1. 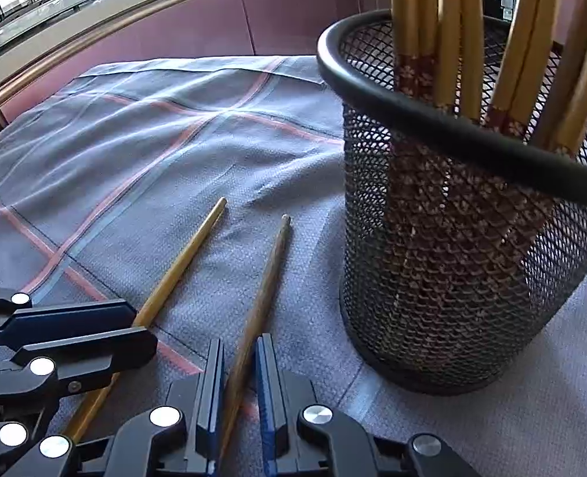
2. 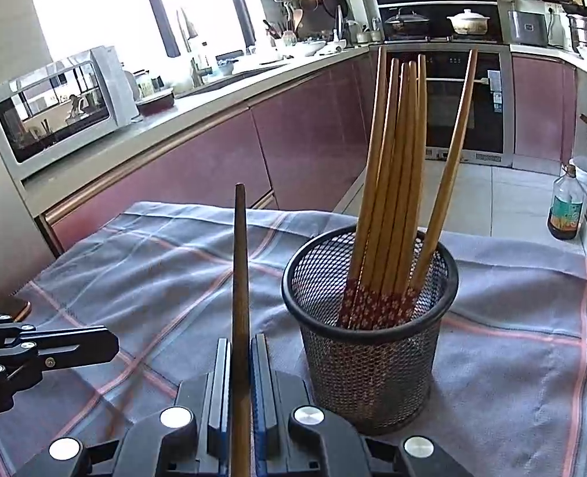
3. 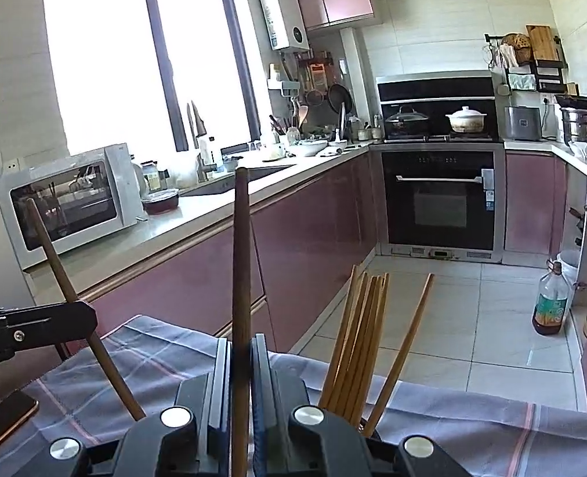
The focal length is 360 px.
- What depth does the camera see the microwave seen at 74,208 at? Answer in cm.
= 80.9
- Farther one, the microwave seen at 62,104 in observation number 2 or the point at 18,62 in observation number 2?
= point at 18,62 in observation number 2
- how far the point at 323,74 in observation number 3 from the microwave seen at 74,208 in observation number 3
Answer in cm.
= 238.6
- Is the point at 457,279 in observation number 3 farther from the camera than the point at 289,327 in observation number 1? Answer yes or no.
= yes
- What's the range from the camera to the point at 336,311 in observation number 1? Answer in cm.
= 13.4
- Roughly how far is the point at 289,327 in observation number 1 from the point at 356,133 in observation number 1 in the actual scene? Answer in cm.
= 7.8
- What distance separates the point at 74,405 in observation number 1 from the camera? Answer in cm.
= 11.2
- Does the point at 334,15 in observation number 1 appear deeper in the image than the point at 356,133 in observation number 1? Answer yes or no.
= yes
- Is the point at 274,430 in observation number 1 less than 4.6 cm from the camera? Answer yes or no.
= no
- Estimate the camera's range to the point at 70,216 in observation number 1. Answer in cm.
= 18.7
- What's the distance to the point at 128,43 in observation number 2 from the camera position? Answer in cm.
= 135.7
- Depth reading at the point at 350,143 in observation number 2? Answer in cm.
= 189.3
